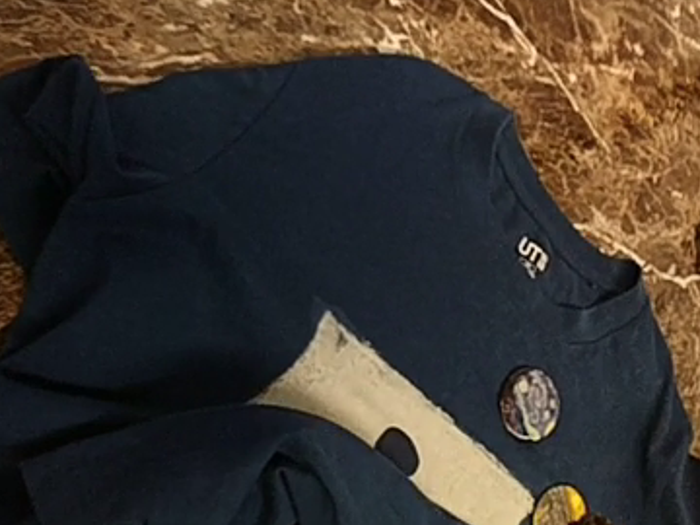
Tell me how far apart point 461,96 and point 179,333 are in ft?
0.738

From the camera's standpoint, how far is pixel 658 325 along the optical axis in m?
0.444

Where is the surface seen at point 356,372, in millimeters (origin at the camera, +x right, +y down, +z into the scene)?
(4, 55, 335)

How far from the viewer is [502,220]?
401 millimetres

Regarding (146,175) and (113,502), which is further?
(146,175)

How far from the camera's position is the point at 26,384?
25.3 cm

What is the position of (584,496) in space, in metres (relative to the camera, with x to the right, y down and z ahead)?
(0.147, 0.149, 0.388)

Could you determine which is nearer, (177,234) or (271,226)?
(177,234)

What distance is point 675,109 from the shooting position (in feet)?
1.736

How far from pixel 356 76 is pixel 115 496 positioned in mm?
255

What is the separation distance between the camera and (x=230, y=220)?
0.317 metres

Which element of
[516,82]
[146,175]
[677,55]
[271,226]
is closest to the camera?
[146,175]

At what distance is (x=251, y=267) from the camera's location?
1.042 feet

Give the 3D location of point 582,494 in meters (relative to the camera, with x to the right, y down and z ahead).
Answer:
(0.146, 0.147, 0.388)

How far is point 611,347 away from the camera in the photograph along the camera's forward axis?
16.70 inches

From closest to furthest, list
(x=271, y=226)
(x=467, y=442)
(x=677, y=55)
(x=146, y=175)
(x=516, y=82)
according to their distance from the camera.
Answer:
(x=146, y=175) → (x=271, y=226) → (x=467, y=442) → (x=516, y=82) → (x=677, y=55)

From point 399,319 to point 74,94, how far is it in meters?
0.199

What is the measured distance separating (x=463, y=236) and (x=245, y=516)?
0.659 feet

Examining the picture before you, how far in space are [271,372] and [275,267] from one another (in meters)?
0.051

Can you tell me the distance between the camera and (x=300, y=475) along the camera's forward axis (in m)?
0.273

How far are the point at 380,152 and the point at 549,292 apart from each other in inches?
5.54

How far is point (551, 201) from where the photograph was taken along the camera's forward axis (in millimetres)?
424

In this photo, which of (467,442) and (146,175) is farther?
(467,442)
